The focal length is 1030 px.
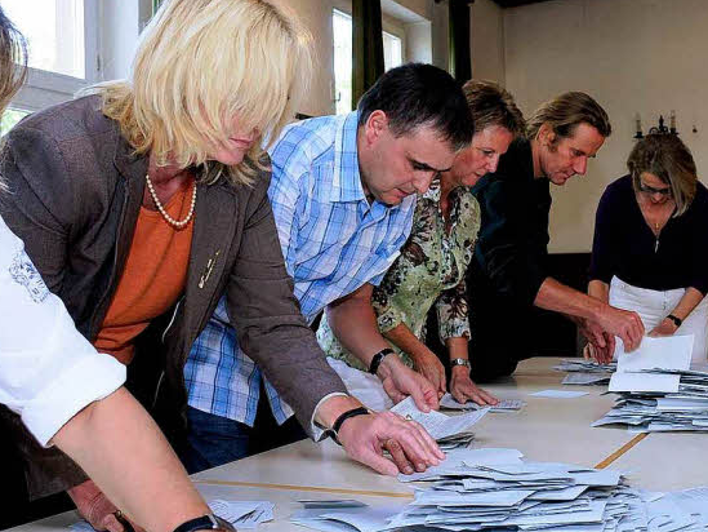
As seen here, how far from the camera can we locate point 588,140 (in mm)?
3276

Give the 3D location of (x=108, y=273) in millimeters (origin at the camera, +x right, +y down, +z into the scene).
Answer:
(-372, 11, 1581)

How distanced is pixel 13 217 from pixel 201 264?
0.32m

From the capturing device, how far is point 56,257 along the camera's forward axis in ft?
4.90

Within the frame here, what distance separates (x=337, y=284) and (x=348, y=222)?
17cm

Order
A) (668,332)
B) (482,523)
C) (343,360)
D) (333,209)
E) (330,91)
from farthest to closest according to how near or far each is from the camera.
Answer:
1. (330,91)
2. (668,332)
3. (343,360)
4. (333,209)
5. (482,523)

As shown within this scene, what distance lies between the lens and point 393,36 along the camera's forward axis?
22.7 ft

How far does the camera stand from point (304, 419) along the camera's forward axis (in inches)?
68.9

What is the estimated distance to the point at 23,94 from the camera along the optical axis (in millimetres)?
3965

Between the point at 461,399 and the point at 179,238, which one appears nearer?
the point at 179,238

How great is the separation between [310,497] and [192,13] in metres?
0.72

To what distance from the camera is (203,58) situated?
1464mm

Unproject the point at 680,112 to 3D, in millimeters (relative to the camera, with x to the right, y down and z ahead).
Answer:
(2375, -1112, 7388)

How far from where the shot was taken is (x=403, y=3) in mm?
6598

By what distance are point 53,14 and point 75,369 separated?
11.2 feet

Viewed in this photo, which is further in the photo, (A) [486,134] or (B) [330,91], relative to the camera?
(B) [330,91]

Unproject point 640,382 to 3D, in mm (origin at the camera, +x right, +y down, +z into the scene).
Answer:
(683, 278, 2413)

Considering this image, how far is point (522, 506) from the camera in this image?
4.12 ft

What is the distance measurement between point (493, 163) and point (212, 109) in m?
1.29

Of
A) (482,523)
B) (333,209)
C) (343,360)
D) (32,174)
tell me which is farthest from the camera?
(343,360)

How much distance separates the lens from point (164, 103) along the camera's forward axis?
1.49 m

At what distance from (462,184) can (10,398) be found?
1641 millimetres

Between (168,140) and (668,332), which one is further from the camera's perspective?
(668,332)
